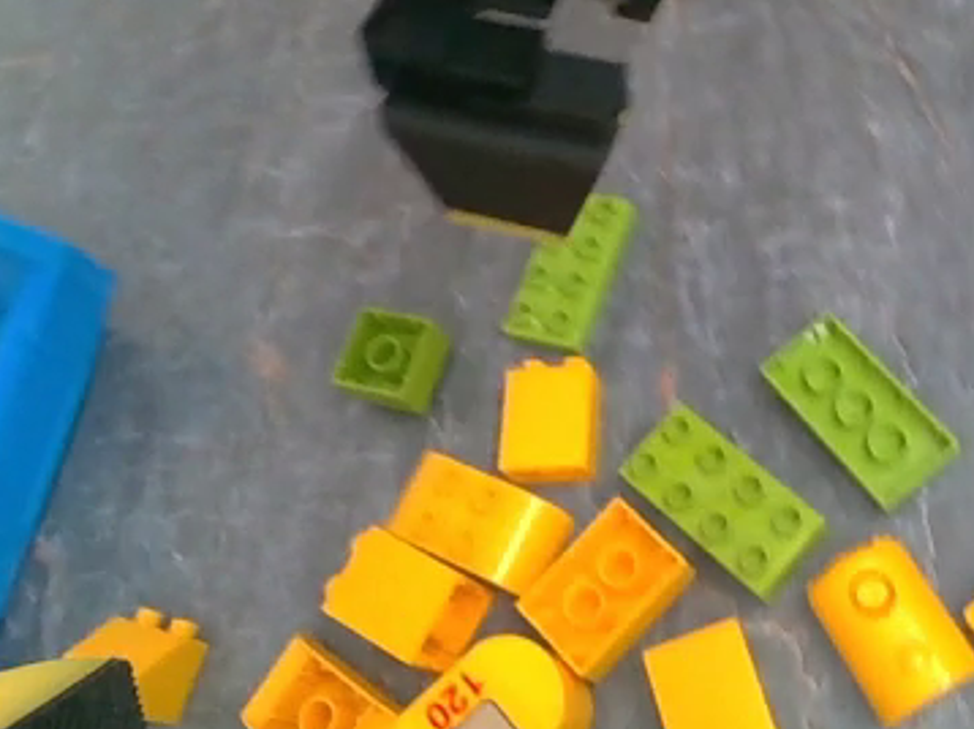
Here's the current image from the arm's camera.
> After swapping the green lego @ [556, 311] with the small green square brick @ [398, 352], is the small green square brick @ [398, 352] on the right or left side of the green lego @ [556, 311], as seen by the camera?
Options: left | right
right
> Setting something down next to the small green square brick @ [398, 352] but not between the small green square brick @ [398, 352] and the green lego @ [556, 311], which side of the small green square brick @ [398, 352] should it go, left or right?
Options: left | right
left
